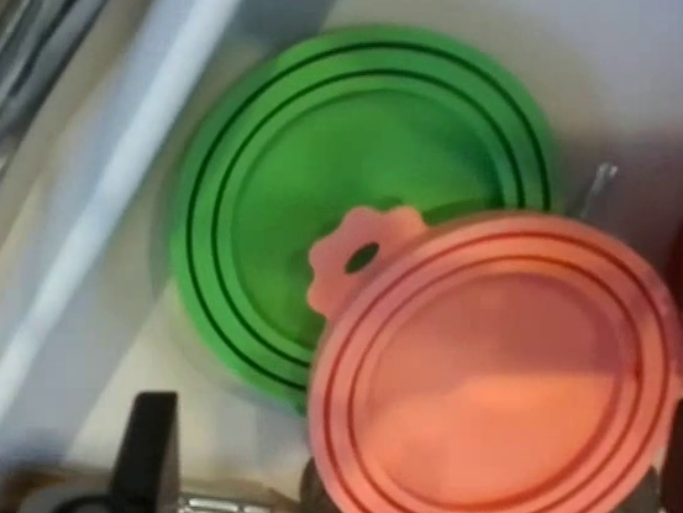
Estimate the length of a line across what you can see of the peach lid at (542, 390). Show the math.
Physical size ≈ 8.9 cm
Opposite edges: (312, 380), (679, 396)
Size in the image = √((679 - 312)² + (396 - 380)²) = 367 px
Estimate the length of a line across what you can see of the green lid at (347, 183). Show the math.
Physical size ≈ 8.3 cm
Opposite edges: (185, 308), (499, 68)
Size in the image = √((499 - 185)² + (308 - 68)²) = 395 px
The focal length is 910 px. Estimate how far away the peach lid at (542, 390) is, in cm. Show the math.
Distance from the camera = focal length · physical size / size in the image = 910 · 8.9 / 367 = 22.1 cm
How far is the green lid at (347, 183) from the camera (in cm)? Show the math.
Distance from the camera = focal length · physical size / size in the image = 910 · 8.3 / 395 = 19.1 cm
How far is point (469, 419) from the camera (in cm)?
21.4
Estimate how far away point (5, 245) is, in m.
0.191
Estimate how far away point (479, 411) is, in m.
0.213
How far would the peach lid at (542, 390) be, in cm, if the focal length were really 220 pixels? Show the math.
Distance from the camera = focal length · physical size / size in the image = 220 · 8.9 / 367 = 5.3 cm
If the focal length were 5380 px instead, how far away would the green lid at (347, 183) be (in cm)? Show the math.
Distance from the camera = focal length · physical size / size in the image = 5380 · 8.3 / 395 = 113.0 cm
